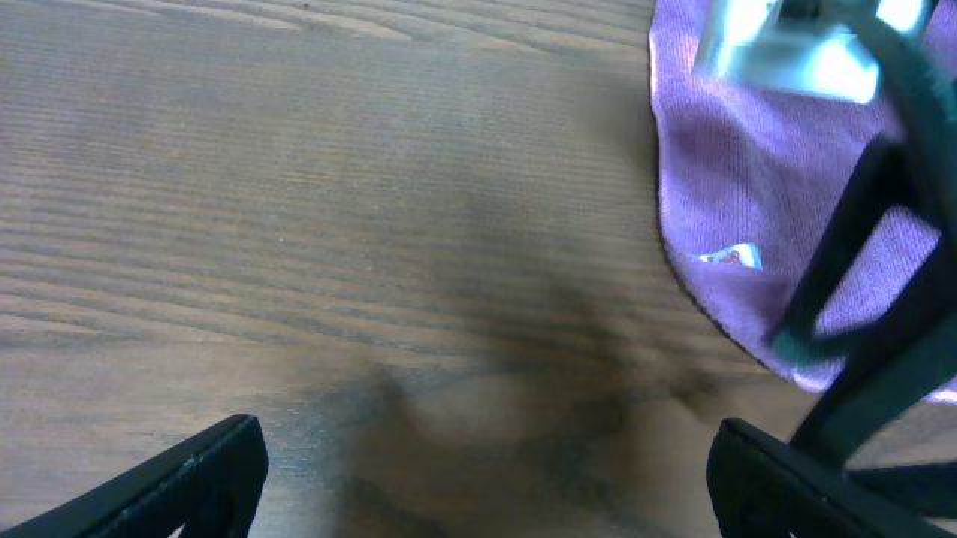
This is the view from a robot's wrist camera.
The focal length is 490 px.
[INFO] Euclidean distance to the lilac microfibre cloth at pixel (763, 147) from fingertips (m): 0.232
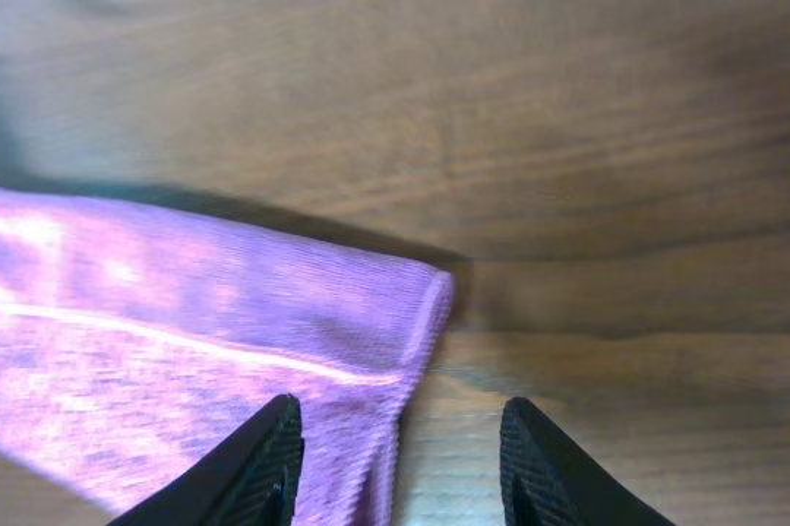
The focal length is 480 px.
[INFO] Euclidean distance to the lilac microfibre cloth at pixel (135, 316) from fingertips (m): 0.140
